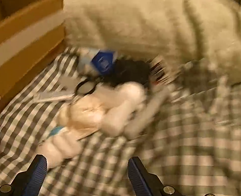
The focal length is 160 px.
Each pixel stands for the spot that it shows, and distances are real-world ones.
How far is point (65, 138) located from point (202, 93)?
22.4cm

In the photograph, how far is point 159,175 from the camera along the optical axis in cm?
14.6

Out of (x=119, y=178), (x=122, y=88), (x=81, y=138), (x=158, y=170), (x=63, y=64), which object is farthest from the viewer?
(x=63, y=64)

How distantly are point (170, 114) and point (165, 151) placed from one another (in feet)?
0.165

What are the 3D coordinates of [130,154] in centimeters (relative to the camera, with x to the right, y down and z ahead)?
(1.5, 7.1, 19.2)

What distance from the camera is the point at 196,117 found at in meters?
0.162

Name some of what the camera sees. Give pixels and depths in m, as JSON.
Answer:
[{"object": "blue-labelled packet", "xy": [100, 61], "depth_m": 0.293}]

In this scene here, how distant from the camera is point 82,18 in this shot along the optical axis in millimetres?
298

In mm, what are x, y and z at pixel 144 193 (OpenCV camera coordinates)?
(16, 53, 77)

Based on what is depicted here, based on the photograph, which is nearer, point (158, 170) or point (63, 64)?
point (158, 170)

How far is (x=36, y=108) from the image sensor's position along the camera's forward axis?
225 millimetres

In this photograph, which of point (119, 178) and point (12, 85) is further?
point (12, 85)

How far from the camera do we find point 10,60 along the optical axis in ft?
0.614

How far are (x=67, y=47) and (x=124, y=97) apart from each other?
18.7cm

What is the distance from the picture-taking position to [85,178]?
181mm

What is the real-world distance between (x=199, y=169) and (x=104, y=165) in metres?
0.119

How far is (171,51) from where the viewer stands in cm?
26.6

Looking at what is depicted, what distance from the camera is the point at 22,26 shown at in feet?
0.598
